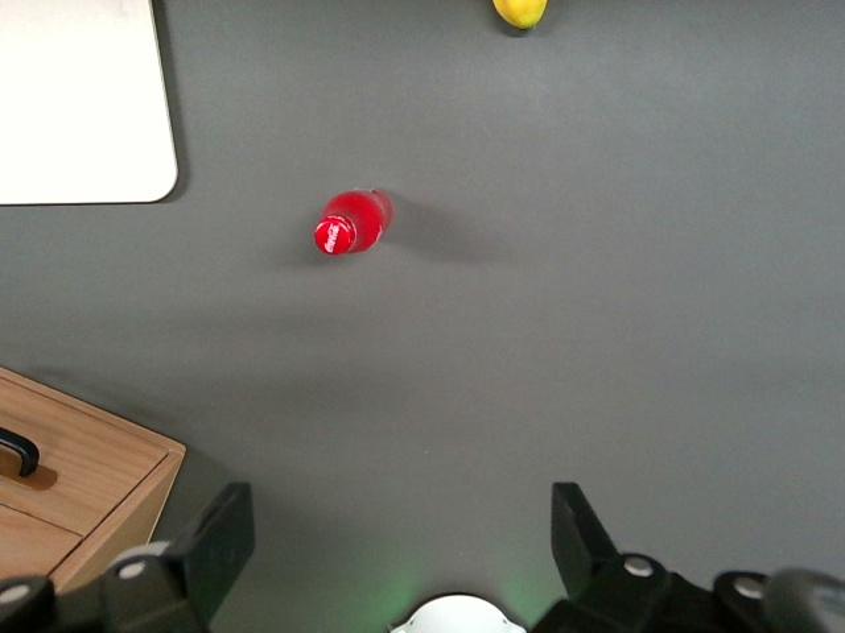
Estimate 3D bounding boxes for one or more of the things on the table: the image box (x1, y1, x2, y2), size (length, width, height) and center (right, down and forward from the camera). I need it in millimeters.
1. red bottle: [314, 190, 392, 256], [50, 40, 182], [-53, -91, 456] mm

